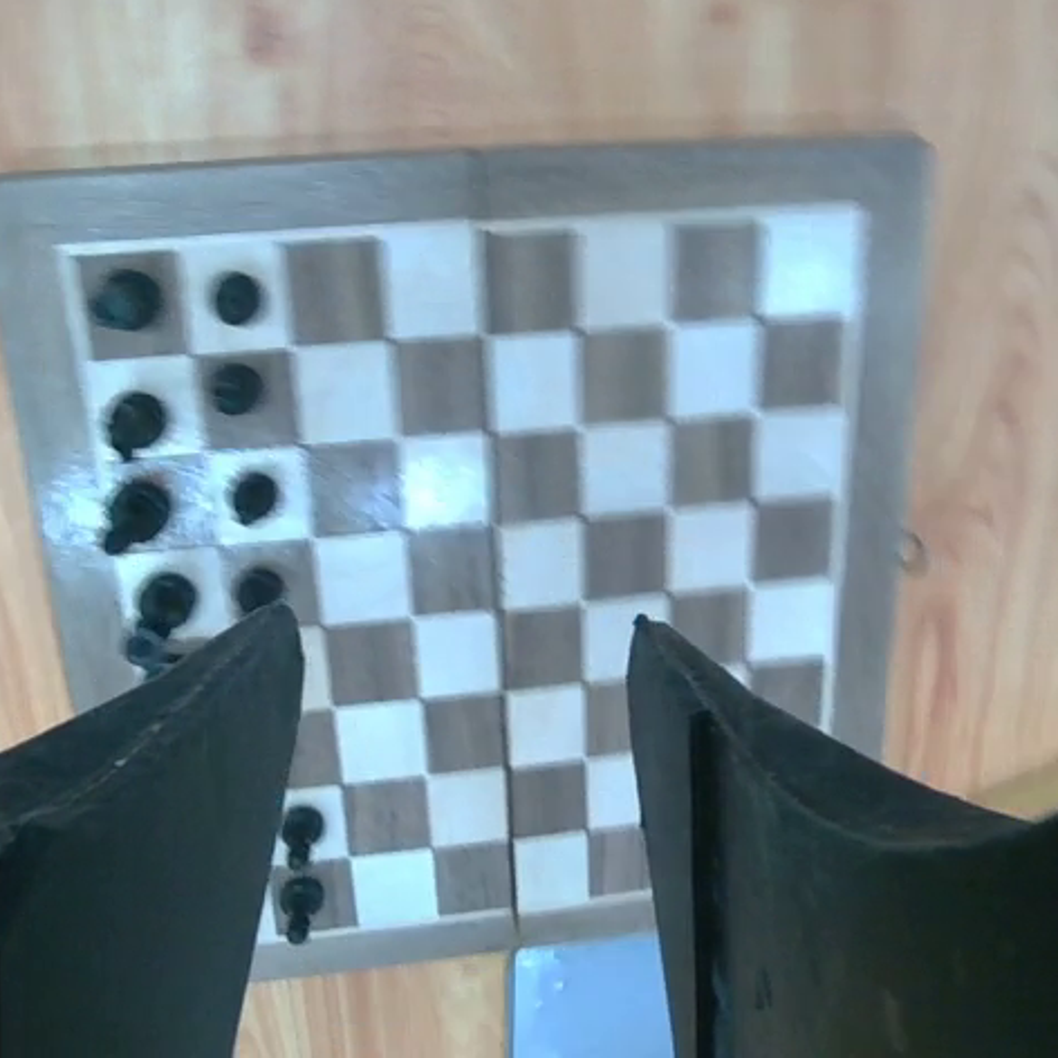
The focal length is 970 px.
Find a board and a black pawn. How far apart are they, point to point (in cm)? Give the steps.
Board: at (451, 413), depth ≈ 30.4 cm
Black pawn: at (122, 308), depth ≈ 28.0 cm
Offset in the image plane ≈ 9.9 cm
Depth offset = 30.4 − 28.0 = 2.4 cm
Total distance = √(offset in the image plane² + depth offset²) = √(9.9² + 2.4²) = 10.2 cm
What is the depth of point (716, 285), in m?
0.303
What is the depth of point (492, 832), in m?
0.352
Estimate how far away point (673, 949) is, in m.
0.111
